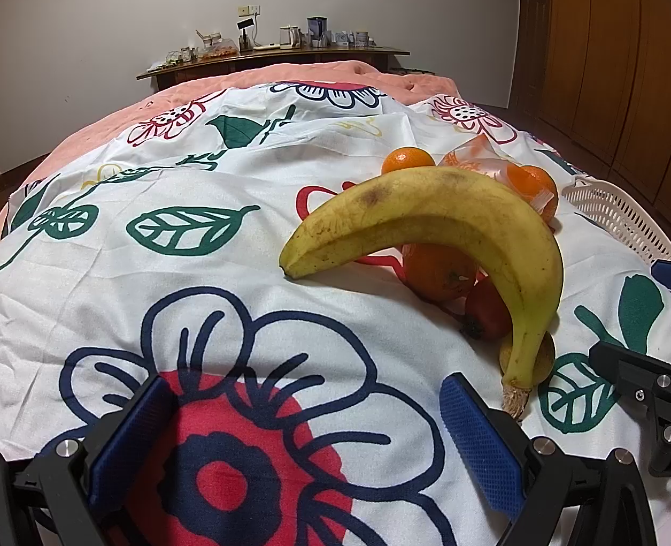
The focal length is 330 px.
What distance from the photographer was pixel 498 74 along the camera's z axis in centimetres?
267.7

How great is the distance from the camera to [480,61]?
8.469 ft

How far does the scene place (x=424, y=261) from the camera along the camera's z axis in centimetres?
14.3

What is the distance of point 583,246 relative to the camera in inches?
6.62

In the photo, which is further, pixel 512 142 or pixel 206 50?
pixel 206 50

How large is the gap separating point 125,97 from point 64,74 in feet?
2.380

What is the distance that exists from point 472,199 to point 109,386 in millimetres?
152

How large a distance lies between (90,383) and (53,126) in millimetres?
3579

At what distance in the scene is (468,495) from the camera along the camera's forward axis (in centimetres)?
8.0

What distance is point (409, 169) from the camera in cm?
12.9

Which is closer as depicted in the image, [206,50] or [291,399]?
[291,399]

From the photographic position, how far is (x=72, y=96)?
1961 mm

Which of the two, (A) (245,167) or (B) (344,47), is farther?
(B) (344,47)

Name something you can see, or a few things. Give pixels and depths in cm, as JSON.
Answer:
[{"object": "banana", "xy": [456, 224], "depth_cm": 11.6}]

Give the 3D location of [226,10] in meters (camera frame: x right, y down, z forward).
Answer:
(-0.805, -2.151, 1.934)

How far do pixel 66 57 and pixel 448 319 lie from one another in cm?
346.6

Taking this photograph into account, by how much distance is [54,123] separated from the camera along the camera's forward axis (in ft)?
6.719

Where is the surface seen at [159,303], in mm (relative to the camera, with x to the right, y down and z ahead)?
(-70, 12, 118)
